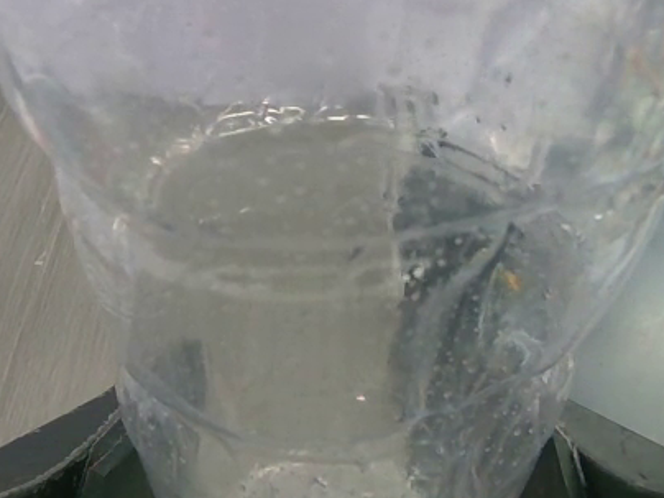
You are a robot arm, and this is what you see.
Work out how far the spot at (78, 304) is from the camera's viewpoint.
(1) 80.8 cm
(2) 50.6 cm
(2)
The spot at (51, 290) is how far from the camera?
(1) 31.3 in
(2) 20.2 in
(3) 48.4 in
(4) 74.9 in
(2)
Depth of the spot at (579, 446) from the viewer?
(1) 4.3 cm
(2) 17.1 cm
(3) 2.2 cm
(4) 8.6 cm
(4)
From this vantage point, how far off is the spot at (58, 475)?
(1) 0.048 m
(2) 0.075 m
(2)
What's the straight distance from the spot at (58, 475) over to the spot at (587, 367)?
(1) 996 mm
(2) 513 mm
(2)
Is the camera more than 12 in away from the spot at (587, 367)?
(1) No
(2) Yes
(2)
